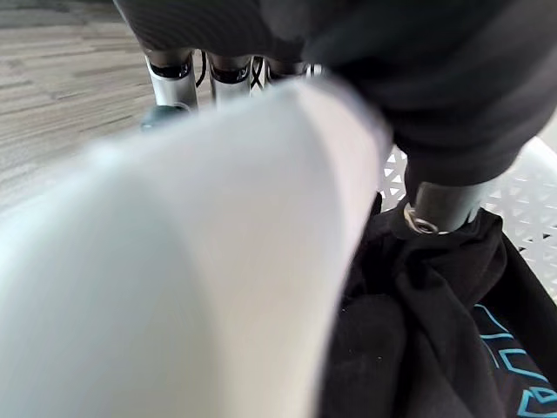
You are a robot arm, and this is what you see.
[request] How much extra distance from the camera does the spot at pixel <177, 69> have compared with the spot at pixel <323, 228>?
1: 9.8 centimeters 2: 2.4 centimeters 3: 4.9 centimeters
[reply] 3
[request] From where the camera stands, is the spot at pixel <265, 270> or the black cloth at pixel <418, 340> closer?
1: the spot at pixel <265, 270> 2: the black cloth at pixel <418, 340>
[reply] 1
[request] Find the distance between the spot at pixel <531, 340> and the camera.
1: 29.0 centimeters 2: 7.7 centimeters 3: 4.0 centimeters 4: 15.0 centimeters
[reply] 4
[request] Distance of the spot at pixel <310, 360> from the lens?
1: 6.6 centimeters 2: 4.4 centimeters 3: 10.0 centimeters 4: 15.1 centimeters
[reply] 1
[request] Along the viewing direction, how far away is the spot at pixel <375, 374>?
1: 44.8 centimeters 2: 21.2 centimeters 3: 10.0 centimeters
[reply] 3
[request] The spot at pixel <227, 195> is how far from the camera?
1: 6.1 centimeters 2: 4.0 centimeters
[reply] 1
